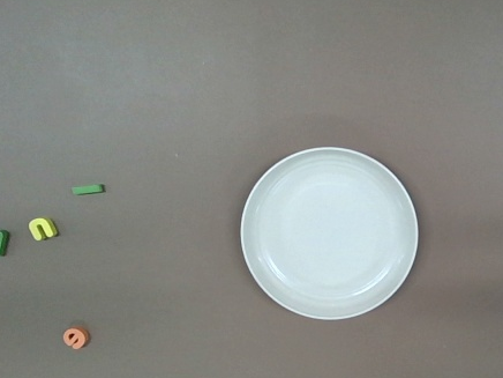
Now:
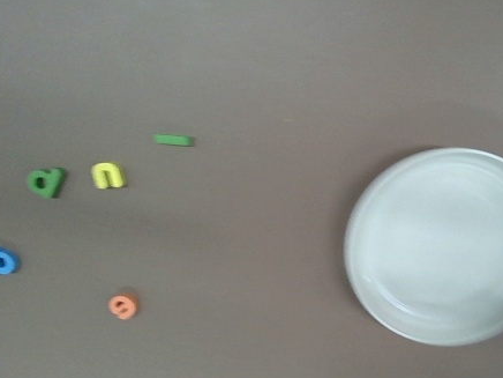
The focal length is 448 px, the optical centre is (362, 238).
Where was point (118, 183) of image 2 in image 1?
[51, 233]
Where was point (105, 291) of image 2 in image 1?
[58, 328]
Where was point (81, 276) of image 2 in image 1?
[36, 318]
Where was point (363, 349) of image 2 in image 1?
[284, 337]
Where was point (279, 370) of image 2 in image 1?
[217, 370]
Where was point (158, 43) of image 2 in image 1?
[62, 116]
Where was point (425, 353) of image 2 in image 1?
[337, 331]
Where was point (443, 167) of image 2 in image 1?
[307, 167]
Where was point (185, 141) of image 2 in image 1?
[98, 188]
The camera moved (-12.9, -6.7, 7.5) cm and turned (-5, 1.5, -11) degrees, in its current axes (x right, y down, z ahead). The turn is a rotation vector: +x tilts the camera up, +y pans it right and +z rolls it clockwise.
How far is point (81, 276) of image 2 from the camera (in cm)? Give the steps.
Same point in image 1: (36, 318)
Lens distortion: too large to triangulate
Depth by eye ≈ 45.6 cm
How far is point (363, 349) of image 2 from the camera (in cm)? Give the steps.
Same point in image 1: (284, 337)
Lens distortion: small
Without the rotation = (284, 337) rotated by (5, -1.5, 11) degrees = (259, 280)
Shift in x = 259 - 363 = -104 px
Pixels from centre = 259 - 362 = -103 px
Depth = (focal length * move right - pixels from centre * move ahead) / shift = (448 * (-12.9) - (-103) * 7.5) / (-104) = (-5779.2 - (-772.5)) / (-104) = -5006.7 / (-104) = 48.1 cm
